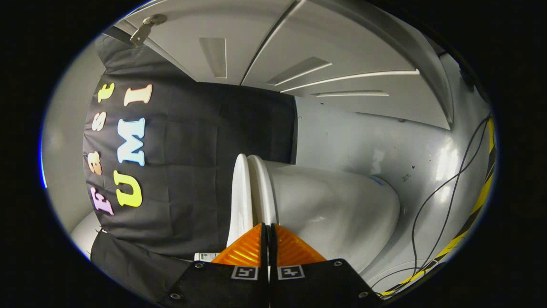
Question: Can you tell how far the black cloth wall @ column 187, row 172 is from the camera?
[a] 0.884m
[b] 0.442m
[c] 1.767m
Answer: a

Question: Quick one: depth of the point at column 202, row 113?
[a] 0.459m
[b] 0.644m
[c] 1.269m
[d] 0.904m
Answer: d

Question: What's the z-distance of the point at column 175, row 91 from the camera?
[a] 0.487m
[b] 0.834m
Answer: b

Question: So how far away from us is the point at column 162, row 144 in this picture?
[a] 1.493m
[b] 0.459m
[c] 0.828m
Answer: c

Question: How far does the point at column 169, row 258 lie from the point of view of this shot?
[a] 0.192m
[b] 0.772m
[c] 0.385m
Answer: b

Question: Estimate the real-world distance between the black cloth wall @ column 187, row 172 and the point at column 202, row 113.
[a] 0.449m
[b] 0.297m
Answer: a

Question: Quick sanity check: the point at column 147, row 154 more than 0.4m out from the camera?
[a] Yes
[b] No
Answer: a

